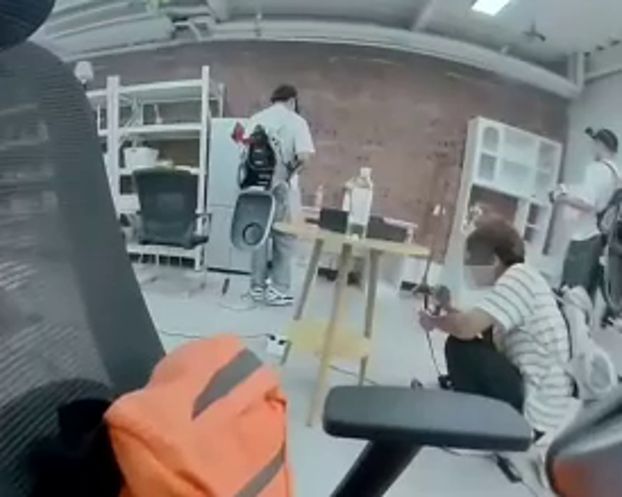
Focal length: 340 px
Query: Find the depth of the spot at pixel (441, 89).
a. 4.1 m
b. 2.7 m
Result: a
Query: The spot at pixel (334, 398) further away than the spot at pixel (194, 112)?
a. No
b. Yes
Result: a
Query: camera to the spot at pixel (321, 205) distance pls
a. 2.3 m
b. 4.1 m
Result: b
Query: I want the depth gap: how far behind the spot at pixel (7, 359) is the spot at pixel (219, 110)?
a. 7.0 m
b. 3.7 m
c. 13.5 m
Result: b
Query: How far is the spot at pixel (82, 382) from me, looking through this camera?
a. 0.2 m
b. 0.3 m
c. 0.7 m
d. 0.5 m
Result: a
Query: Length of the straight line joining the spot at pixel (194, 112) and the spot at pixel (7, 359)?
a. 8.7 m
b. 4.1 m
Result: b
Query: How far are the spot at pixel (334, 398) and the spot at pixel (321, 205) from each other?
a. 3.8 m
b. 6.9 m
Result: a
